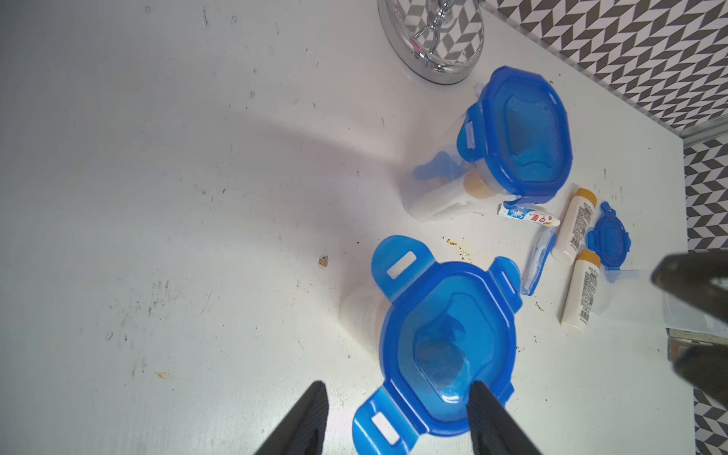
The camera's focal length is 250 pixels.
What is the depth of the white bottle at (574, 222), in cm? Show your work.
Real size ≈ 12.2 cm
Opposite edges: (559, 260), (589, 190)
Apparent size = √((589 − 559)² + (260 − 190)²) = 76 px
Distance from the camera = focal length × real size ÷ apparent size = 250 × 12.2 ÷ 76 = 40.1 cm
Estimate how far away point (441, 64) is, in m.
0.32
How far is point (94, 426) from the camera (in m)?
0.18
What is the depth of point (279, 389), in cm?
23.2
